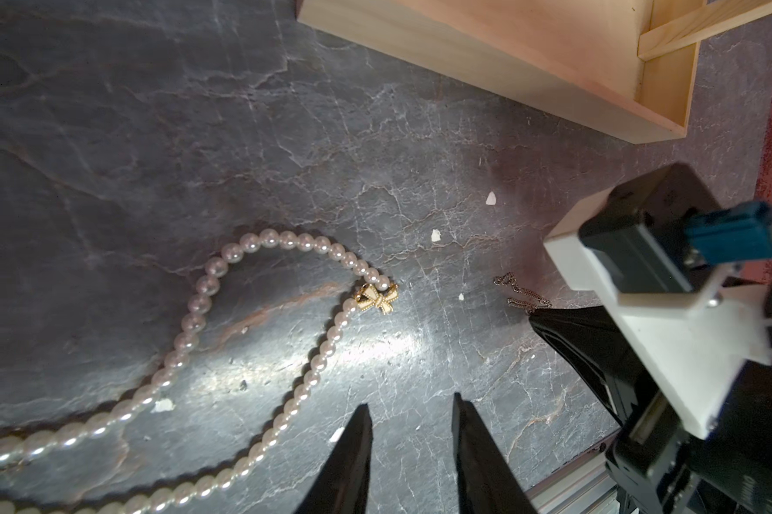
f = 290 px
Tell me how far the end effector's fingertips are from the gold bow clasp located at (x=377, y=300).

67 millimetres

